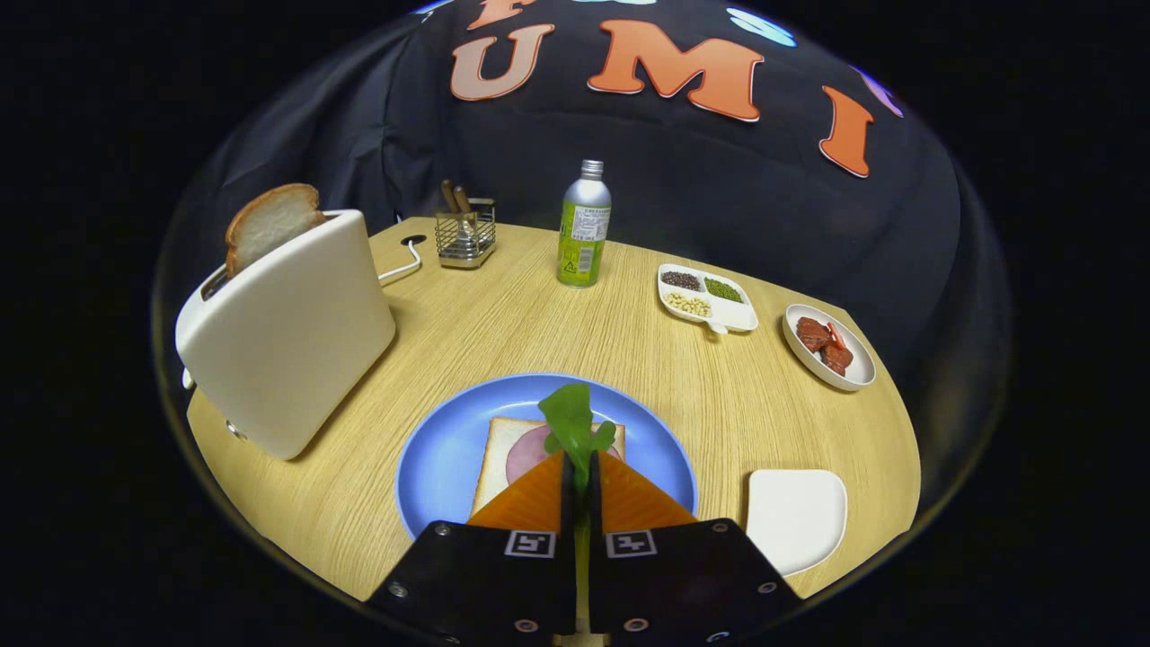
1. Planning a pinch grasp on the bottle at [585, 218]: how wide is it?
6.0 centimetres
